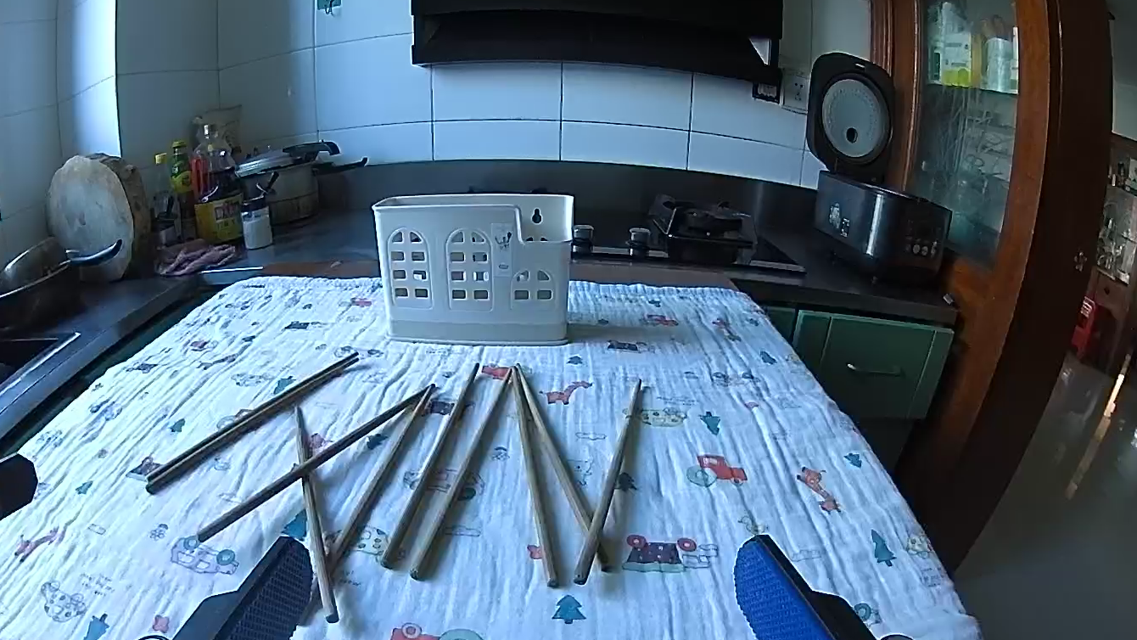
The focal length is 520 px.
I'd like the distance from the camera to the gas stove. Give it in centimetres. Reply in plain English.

Close to 99.5 cm.

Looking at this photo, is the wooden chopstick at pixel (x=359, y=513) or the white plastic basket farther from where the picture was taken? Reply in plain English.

The white plastic basket, by depth.

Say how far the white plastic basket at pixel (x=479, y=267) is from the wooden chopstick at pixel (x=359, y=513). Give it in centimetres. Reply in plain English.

I get 27.4 cm.

